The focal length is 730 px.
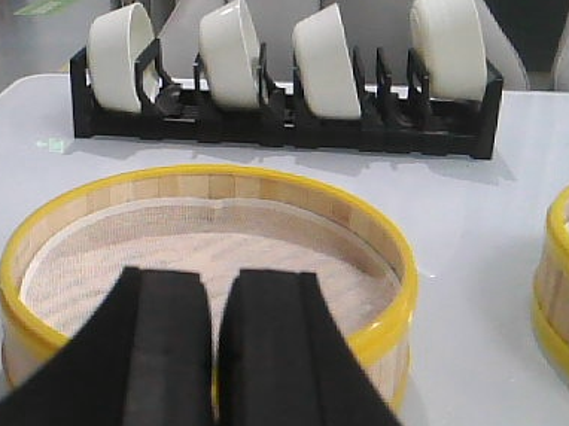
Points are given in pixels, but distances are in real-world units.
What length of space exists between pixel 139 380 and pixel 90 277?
35.4 cm

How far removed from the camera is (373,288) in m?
0.425

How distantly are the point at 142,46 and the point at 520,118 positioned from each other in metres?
0.411

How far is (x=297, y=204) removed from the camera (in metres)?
0.483

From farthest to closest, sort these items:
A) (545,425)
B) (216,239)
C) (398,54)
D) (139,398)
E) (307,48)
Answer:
1. (398,54)
2. (307,48)
3. (216,239)
4. (545,425)
5. (139,398)

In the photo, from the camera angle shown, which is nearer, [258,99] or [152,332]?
[152,332]

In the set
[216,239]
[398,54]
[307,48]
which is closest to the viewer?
[216,239]

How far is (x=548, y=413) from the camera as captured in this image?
0.396 m

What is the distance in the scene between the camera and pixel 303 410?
0.084 meters

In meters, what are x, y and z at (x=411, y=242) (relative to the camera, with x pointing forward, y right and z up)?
(0.551, 0.093, -0.021)

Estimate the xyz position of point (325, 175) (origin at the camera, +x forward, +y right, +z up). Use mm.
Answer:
(649, 36, 34)

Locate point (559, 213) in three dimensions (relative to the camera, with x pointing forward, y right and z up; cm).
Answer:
(45.4, 16.2, 0.0)

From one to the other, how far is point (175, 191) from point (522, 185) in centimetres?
32.0

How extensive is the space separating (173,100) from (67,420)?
68.7 centimetres

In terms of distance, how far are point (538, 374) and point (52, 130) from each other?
0.502m

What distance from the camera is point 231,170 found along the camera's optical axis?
48.9 cm

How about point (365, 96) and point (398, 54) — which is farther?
point (398, 54)

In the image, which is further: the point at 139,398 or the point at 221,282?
the point at 221,282

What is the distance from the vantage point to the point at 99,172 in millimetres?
631

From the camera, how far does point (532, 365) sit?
16.87 inches

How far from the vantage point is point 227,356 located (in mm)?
101

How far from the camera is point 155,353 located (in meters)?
0.092

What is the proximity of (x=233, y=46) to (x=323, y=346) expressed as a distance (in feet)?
1.983
